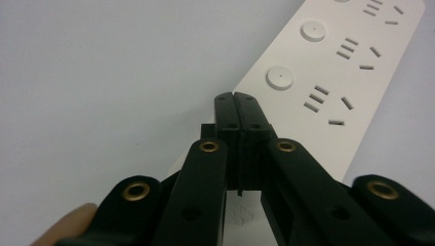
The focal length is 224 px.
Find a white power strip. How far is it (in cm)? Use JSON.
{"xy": [329, 77], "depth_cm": 13.2}
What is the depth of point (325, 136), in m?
0.117
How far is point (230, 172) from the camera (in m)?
0.087
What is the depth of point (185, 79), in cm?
17.3
